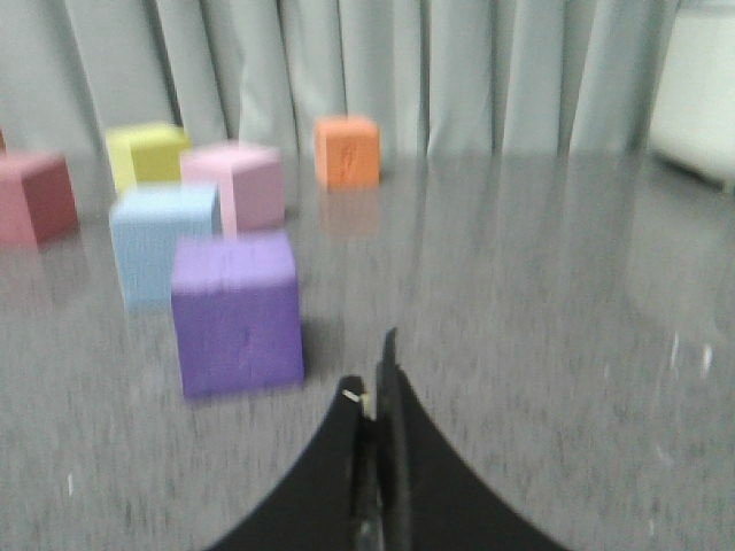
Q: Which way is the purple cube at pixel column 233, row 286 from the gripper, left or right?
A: left
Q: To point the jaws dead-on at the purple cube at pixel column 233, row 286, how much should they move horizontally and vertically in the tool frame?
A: 2.5 inches left, then 1.2 inches down
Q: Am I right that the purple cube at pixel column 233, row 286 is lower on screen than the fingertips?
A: no
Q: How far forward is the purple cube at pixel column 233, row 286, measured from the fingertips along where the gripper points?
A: 5.6 inches
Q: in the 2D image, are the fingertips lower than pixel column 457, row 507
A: no
